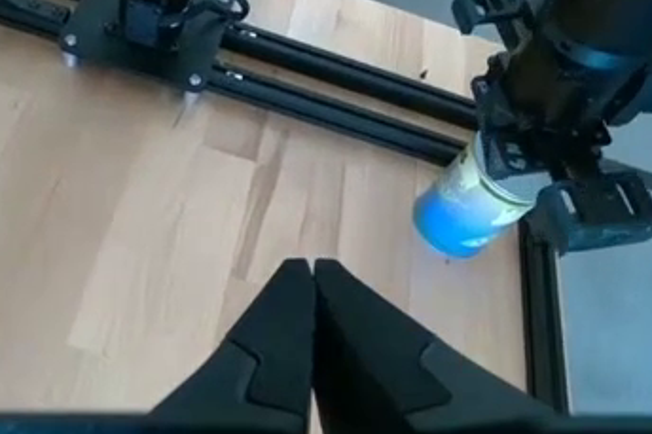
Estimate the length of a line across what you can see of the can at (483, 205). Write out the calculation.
Physical size ~ 6.3 cm
Endpoints: (444, 169), (507, 227)
Size in pixels = sqrt((507 - 444)**2 + (227 - 169)**2) = 86 px
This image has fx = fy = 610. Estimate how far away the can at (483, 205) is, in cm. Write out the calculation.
Distance = focal length * physical size / size in pixels = 610 * 6.3 / 86 = 44.7 cm
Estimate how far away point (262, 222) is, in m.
0.482
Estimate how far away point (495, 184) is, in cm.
42.9
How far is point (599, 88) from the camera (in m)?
0.307
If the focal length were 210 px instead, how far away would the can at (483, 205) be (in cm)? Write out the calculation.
Distance = focal length * physical size / size in pixels = 210 * 6.3 / 86 = 15.4 cm
